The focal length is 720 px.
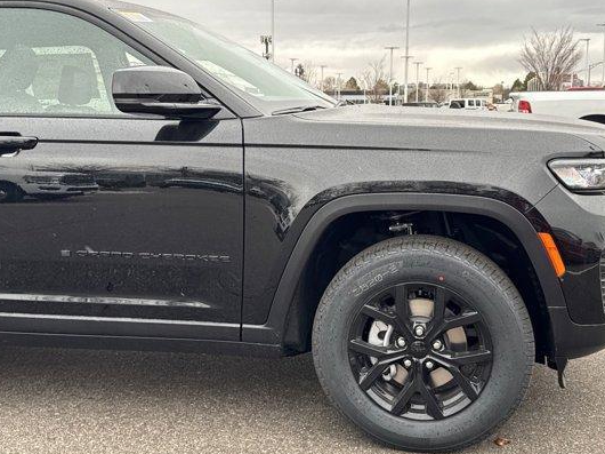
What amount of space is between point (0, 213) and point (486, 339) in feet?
6.42

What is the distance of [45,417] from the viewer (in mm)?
3143

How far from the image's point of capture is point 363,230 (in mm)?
2967

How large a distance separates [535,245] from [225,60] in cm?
162

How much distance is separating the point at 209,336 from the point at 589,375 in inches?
77.2

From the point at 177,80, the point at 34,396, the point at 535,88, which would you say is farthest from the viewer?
the point at 535,88

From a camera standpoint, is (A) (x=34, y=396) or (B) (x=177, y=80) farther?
(A) (x=34, y=396)

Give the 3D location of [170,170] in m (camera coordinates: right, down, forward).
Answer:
(-0.51, -0.22, 2.75)

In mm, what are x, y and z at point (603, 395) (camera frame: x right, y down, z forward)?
(1398, 780, 3356)

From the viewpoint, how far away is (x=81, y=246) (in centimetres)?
284

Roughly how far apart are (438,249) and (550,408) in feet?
3.52

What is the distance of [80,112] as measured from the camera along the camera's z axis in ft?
9.53

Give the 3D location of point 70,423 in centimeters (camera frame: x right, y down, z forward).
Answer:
(-100, 84, 309)

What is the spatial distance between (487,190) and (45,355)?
2594mm

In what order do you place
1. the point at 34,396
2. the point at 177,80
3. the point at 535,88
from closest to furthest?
1. the point at 177,80
2. the point at 34,396
3. the point at 535,88

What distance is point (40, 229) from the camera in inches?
112

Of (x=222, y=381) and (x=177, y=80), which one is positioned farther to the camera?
(x=222, y=381)

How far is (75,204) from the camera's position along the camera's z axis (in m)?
2.80

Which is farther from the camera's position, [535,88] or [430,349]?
[535,88]

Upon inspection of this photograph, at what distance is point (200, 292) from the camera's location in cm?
284

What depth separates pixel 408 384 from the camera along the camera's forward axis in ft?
9.07

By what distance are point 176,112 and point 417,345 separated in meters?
1.27

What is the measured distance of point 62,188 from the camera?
2.80 m
